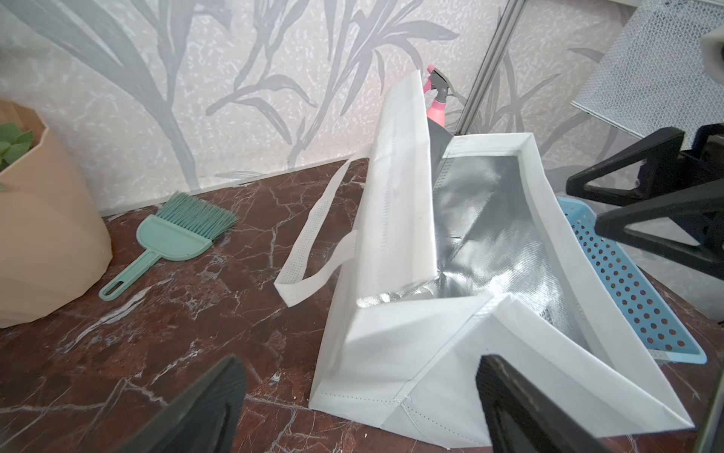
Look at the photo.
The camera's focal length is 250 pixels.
Centering the tool tip on the small green brush calls for a sideways translation of 30.1 cm to the left.
In the gripper's forward direction, the gap from the tips to the small green brush measures 30.4 cm.
